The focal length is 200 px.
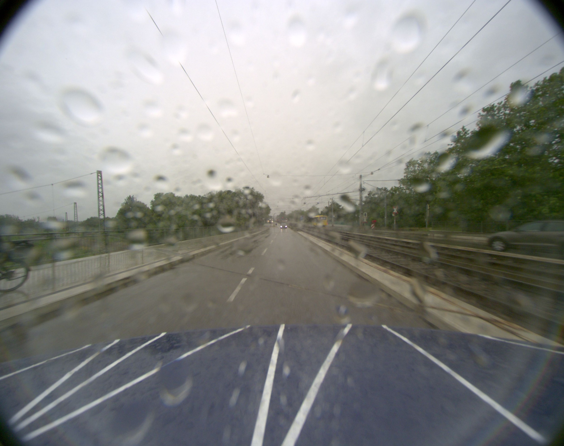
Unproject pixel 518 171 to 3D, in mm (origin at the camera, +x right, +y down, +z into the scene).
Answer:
(19740, -4514, 16597)

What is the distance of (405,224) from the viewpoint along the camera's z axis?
40.2 metres

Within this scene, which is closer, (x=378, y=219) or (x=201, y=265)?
(x=201, y=265)

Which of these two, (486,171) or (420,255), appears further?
(486,171)

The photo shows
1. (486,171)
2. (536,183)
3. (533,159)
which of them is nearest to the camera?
(536,183)

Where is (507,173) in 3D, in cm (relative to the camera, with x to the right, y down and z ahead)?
(1834, -420, 1618)

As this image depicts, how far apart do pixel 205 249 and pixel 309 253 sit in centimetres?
638

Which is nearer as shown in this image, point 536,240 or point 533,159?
point 536,240

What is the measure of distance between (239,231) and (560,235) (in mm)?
38102

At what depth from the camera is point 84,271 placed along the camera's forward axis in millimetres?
6814

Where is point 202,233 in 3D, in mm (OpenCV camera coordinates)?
(-8853, 860, 21860)

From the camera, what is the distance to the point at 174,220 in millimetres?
63149

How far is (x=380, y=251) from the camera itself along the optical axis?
33.3 feet

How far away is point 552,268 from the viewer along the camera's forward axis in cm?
595

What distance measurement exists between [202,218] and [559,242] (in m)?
49.3

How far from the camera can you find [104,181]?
69.3 feet

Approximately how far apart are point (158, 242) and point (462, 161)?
29.2 metres

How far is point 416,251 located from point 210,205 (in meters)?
54.5

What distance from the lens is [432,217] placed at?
37.1 m

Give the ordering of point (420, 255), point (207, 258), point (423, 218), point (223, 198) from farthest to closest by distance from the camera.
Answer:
point (223, 198), point (423, 218), point (207, 258), point (420, 255)

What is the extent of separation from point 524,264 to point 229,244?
51.0ft

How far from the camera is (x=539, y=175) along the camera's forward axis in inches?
614

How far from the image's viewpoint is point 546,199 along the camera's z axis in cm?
1512
